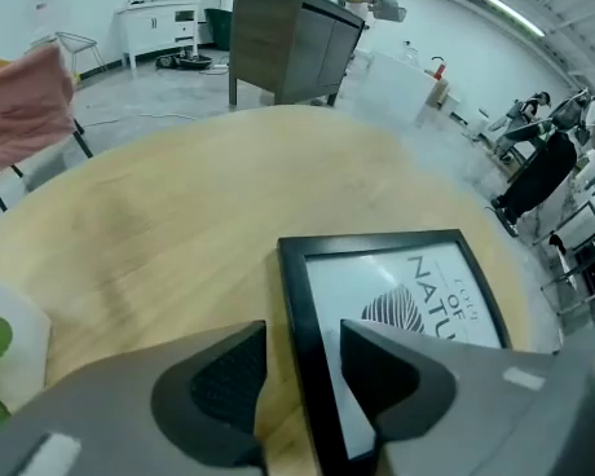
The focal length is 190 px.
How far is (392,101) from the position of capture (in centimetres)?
179.6

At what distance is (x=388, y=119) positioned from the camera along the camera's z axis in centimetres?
169.8

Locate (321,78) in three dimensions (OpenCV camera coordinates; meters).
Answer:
(0.153, -1.085, 1.091)

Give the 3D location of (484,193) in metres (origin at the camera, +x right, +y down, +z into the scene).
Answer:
(1.828, -0.429, 1.428)

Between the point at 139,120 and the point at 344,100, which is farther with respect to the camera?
the point at 344,100

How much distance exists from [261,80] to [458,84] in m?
5.232

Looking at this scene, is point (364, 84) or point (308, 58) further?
point (364, 84)

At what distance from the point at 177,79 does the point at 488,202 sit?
122.40 inches

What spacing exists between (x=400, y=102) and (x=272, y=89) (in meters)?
1.679

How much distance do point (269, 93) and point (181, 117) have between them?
76.6cm

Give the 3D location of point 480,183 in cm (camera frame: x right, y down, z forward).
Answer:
(193.1, -57.4, 154.5)

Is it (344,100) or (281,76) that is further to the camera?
(344,100)

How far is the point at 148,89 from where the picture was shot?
3.833 feet

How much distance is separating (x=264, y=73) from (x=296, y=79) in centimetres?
18.7

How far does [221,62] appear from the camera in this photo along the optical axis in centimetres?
173.4

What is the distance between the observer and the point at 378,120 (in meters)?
1.595

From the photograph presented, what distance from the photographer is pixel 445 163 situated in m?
1.490

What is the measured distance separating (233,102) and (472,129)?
17.574 feet

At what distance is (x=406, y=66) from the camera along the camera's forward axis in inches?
57.69

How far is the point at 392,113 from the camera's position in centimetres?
188.0

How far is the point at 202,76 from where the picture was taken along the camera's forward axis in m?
1.437
